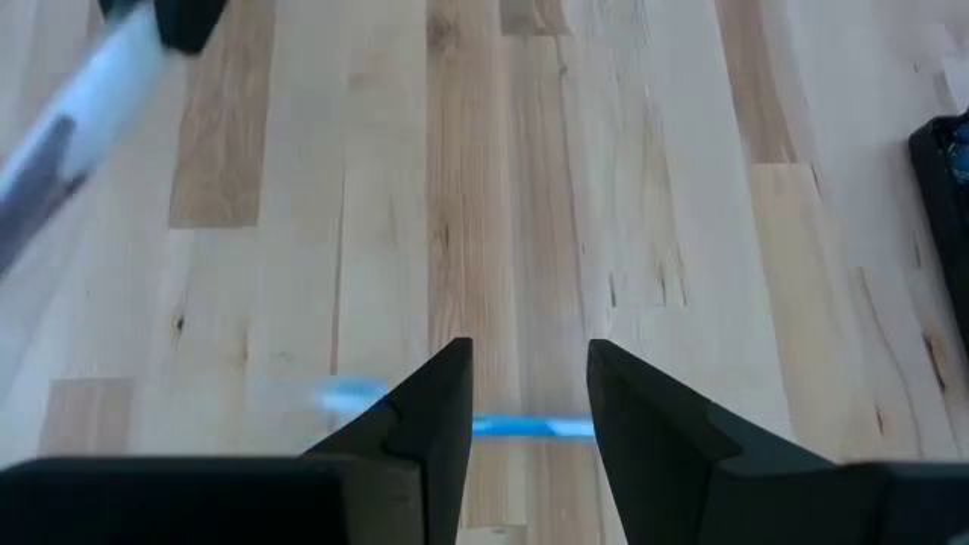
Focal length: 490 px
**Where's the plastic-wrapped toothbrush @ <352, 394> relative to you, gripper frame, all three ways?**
left 2.9 inches, down 3.2 inches, forward 4.1 inches

